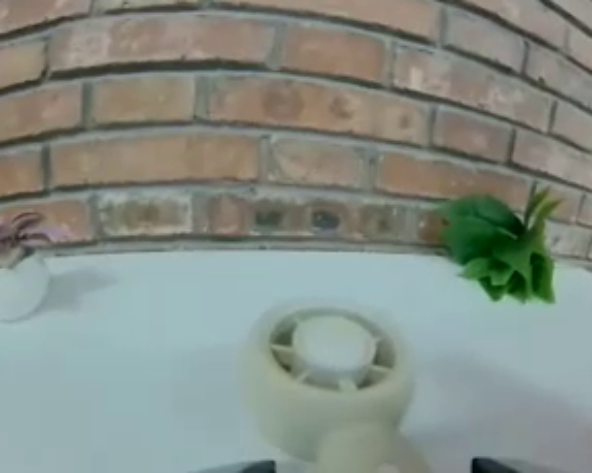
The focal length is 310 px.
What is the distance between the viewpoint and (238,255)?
0.341 m

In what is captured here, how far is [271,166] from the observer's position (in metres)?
0.337

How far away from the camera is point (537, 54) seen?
31.2cm

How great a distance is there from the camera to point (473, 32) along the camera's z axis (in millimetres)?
305

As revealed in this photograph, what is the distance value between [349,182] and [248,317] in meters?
0.197

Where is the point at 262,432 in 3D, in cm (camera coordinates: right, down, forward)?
(-1.8, 8.6, 12.2)

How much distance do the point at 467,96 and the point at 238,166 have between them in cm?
27.1

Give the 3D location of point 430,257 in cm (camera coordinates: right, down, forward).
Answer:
(16.7, 2.2, 36.5)

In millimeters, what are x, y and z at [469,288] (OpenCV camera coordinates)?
(175, 47, 278)

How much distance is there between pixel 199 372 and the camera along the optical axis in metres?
0.163

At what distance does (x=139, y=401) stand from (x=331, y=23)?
355mm

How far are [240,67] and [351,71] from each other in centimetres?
11.0

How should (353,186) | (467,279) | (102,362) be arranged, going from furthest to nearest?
(353,186) > (467,279) > (102,362)

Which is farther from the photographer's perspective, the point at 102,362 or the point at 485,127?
the point at 485,127

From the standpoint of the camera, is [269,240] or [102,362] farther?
[269,240]

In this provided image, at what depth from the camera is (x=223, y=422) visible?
0.128m

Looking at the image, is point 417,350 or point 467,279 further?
point 467,279

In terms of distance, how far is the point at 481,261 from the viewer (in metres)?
0.307

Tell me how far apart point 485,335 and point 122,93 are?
0.400 m

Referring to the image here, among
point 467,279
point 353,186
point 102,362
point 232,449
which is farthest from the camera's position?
point 353,186

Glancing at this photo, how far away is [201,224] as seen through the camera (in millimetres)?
347

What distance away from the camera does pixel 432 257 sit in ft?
1.196

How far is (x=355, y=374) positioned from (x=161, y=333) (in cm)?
15.4
